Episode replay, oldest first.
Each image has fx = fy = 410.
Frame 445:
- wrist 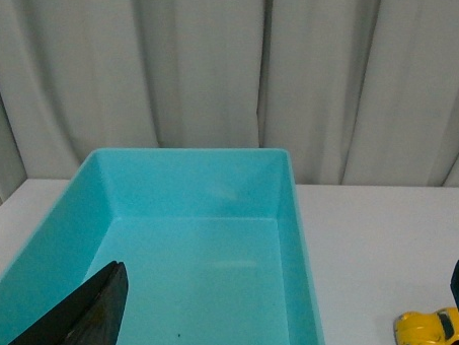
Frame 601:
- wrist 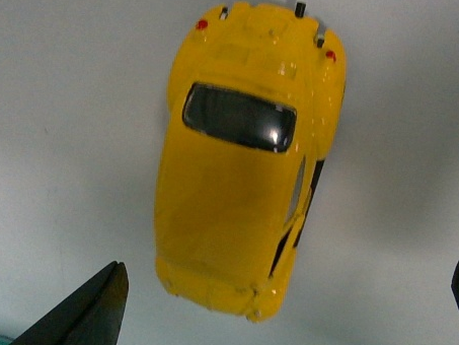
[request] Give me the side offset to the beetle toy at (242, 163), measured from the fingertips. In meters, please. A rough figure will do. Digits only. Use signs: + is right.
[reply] -0.01
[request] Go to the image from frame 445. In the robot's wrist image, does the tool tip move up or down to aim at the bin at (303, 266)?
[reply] down
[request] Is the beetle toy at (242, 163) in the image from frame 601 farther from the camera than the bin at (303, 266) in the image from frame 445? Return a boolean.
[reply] False
